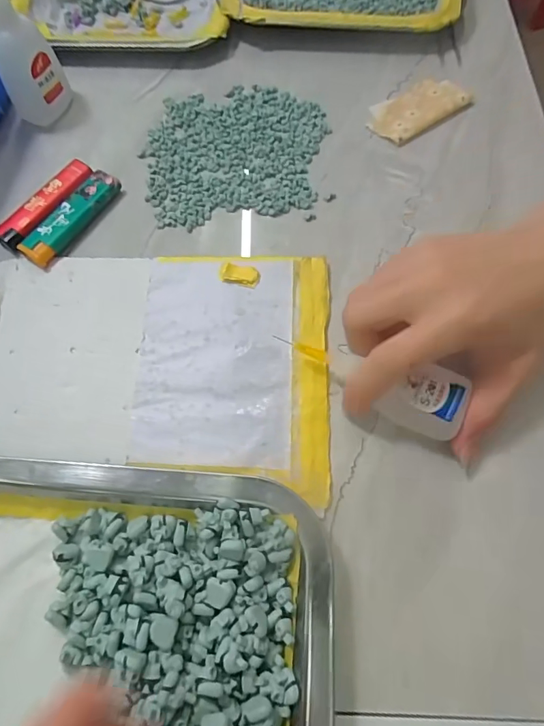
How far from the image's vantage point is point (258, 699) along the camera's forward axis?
0.184 metres

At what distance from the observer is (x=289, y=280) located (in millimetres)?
280

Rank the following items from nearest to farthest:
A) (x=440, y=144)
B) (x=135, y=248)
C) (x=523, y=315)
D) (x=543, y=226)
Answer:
(x=523, y=315)
(x=543, y=226)
(x=135, y=248)
(x=440, y=144)

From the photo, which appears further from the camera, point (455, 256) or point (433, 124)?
point (433, 124)

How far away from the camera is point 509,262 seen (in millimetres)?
221

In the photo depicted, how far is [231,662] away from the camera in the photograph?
0.184 metres

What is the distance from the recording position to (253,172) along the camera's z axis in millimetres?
317

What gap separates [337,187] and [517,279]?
0.143 meters

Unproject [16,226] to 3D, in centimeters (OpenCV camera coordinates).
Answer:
(-16.9, -9.0, 28.7)

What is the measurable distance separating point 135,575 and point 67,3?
0.469 metres

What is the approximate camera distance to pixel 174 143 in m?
0.326

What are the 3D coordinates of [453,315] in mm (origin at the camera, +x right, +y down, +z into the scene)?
(82, -21, 213)

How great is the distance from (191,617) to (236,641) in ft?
0.075

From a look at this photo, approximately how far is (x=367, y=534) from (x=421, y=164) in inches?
9.79

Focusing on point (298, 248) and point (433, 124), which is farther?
point (433, 124)

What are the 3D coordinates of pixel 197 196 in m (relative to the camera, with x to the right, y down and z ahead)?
(-0.052, -0.113, 0.306)

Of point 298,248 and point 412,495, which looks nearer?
point 412,495

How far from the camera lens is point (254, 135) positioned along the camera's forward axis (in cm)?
32.8

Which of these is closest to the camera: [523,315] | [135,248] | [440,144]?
[523,315]

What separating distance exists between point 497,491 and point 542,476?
0.025m

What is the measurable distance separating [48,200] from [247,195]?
0.134 metres

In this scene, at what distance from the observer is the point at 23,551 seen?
0.221 m

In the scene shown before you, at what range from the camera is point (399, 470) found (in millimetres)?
243
